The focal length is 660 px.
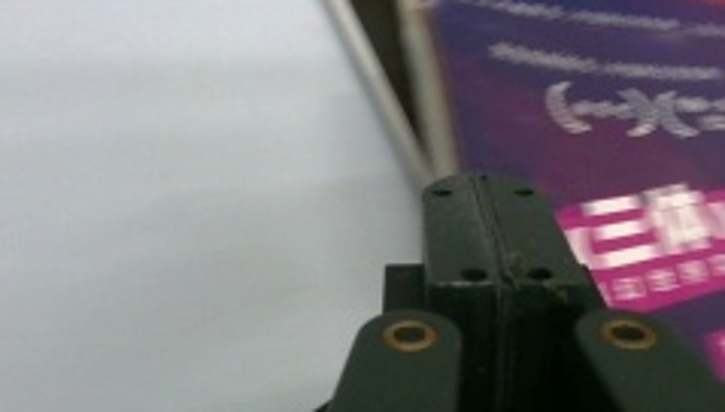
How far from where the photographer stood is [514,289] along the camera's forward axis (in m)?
0.075

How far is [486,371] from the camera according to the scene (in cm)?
7.7

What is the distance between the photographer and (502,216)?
0.301ft

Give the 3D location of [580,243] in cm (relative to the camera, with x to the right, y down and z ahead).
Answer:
(4.6, 0.8, 13.4)

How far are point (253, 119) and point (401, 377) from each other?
11.2cm

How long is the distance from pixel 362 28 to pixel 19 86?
8.5cm

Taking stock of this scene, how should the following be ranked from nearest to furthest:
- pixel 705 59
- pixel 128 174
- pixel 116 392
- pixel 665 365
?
pixel 665 365, pixel 116 392, pixel 128 174, pixel 705 59

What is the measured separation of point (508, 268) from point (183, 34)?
0.401ft

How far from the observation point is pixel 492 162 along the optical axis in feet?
0.460

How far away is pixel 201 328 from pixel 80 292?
2.4 centimetres

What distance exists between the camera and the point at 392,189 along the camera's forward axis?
16.3 centimetres

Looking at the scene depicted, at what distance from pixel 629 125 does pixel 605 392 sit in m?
0.119

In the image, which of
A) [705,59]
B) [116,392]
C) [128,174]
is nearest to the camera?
[116,392]

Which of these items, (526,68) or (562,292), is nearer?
(562,292)

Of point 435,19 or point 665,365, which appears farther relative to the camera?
point 435,19

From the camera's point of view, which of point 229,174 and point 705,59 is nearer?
point 229,174

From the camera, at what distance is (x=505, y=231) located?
8.8 centimetres

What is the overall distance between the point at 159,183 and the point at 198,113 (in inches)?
0.82

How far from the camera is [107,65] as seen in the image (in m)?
0.161

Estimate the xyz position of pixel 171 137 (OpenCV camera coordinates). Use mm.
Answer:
(-44, -16, 157)

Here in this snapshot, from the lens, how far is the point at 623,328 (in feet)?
0.226

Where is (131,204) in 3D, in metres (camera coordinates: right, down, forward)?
(-0.049, 0.000, 0.147)

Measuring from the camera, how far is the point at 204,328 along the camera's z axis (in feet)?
0.454
